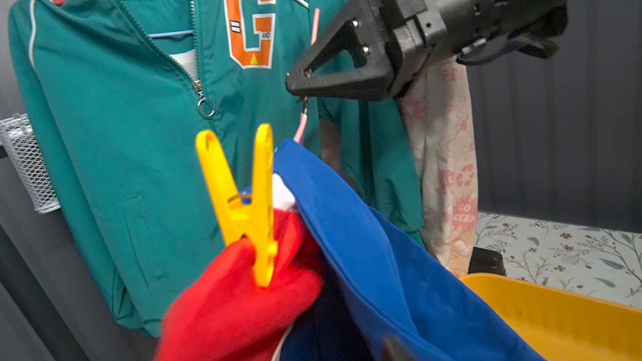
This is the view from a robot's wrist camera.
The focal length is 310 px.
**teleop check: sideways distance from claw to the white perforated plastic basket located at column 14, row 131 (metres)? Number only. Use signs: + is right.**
-0.303

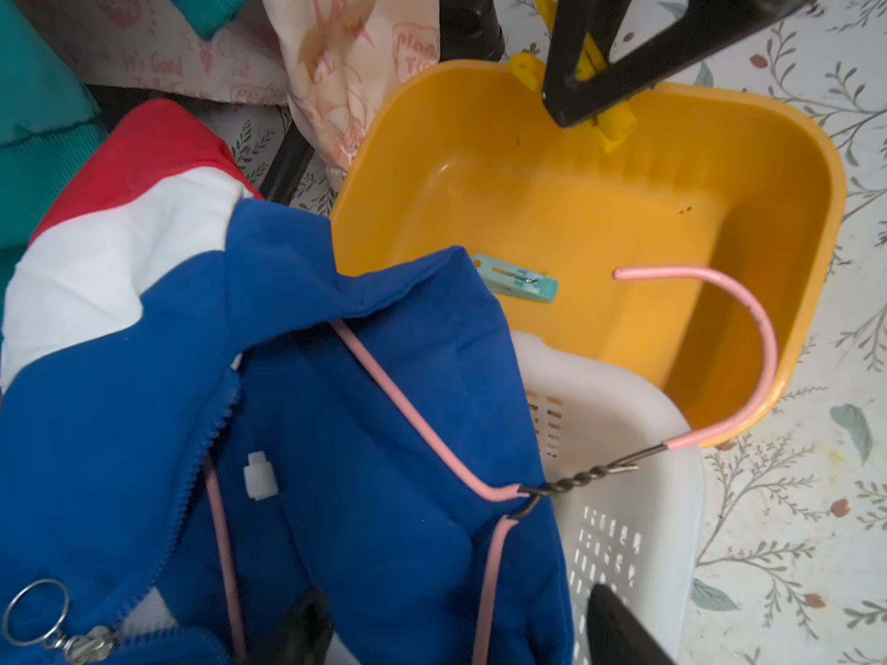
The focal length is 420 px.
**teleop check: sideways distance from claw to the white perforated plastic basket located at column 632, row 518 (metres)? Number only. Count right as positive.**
0.065

